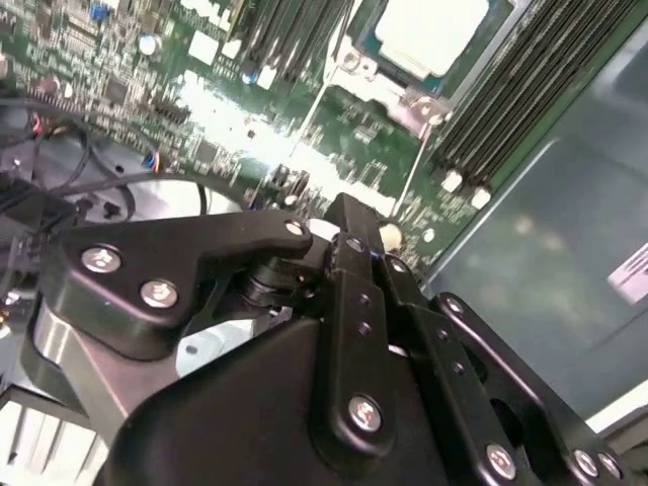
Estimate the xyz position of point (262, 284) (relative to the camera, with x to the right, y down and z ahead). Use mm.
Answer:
(-17, 12, 112)

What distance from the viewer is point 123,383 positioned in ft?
0.21

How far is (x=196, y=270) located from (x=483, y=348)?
7.9 cm

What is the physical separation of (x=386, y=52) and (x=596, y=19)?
4.10 inches

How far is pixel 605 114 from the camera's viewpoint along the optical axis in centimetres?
19.2

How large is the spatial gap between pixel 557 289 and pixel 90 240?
174 millimetres

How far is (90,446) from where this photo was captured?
0.43 metres

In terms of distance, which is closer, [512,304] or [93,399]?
[93,399]

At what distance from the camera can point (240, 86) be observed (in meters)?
0.22

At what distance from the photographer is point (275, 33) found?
0.670 ft

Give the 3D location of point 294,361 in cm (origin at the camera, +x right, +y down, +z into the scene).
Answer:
(-0.5, 2.4, 7.8)

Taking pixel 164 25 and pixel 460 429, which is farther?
pixel 164 25

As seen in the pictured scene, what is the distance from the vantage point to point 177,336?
7.3 cm

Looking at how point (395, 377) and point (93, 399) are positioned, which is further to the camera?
point (395, 377)

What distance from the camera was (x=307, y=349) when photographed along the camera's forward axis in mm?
82

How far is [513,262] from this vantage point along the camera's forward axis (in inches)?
8.00
